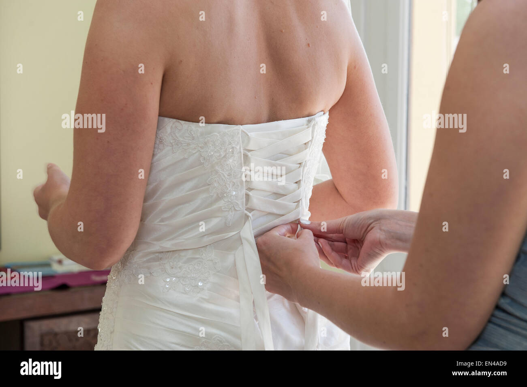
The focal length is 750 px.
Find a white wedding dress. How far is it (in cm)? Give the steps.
Position in the image: (215, 242)
Endpoints: (175, 348), (266, 122)
Size in the image = √((266 − 175)² + (348 − 122)²) = 244 px
Physical size ≈ 37.0 cm
Distance = focal length × physical size ÷ size in the image = 750 × 37.0 ÷ 244 = 113.7 cm
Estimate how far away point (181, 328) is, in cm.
111.9
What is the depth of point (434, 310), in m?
0.868
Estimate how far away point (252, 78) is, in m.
1.121
